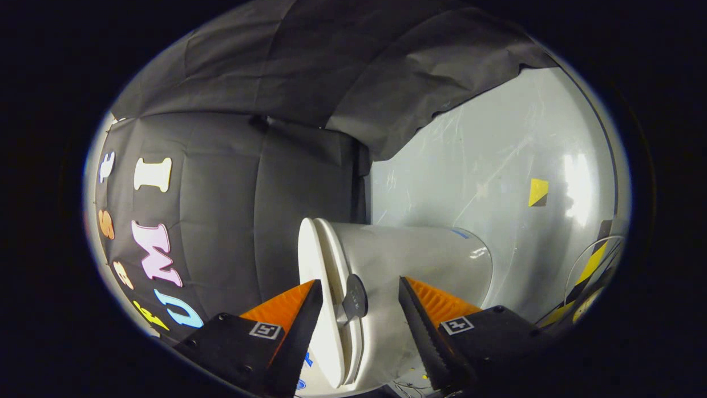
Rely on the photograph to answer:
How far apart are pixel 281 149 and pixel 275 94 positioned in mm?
262

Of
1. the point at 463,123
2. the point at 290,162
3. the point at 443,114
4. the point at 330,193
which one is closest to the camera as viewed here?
the point at 463,123

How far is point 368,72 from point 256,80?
0.37m

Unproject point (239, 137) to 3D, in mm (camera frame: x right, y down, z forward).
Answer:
(-463, -287, 619)

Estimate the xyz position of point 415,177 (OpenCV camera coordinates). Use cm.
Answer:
(19.6, -7.9, 57.2)

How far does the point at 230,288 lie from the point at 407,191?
0.87 meters

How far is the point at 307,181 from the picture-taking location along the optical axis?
75.6cm

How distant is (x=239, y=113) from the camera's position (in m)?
0.60

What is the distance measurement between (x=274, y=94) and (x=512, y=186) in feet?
2.50

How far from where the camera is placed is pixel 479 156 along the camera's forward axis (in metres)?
0.32

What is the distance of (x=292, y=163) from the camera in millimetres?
725

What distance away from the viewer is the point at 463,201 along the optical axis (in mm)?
365

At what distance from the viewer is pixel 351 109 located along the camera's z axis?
647 mm

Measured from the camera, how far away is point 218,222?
58.9 cm

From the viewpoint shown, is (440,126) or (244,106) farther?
(244,106)

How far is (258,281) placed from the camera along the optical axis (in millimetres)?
654

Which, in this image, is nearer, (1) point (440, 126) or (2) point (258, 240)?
(1) point (440, 126)
